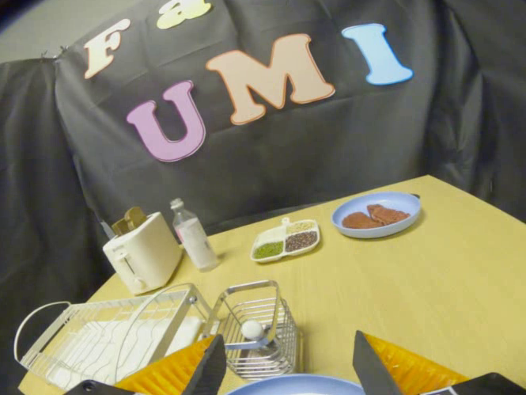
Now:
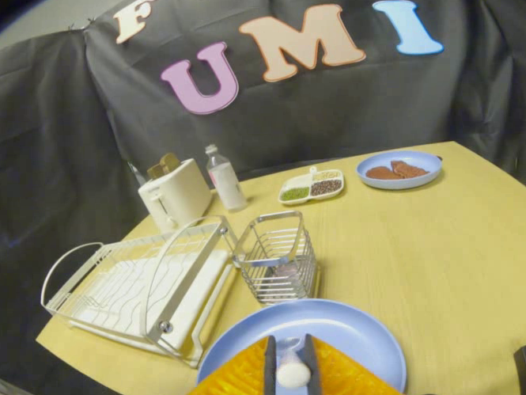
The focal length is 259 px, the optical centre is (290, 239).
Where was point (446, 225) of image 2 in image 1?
[436, 274]
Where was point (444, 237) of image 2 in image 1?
[436, 288]
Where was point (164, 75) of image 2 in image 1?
[129, 118]
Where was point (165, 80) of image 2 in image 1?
[131, 123]
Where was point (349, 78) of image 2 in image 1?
[318, 116]
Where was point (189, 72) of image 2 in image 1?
[155, 114]
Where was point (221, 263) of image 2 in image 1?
[194, 330]
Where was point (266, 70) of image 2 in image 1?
[234, 111]
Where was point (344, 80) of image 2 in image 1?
[313, 118]
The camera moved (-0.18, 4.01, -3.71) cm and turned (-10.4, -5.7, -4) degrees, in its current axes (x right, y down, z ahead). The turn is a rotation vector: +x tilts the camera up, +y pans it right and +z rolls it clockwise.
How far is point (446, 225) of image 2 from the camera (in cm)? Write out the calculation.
In image 1: (436, 274)
Lens distortion: too large to triangulate
Depth ≈ 36.3 cm
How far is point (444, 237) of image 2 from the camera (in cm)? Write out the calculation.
In image 1: (436, 288)
Lens distortion: too large to triangulate
Depth ≈ 34.5 cm
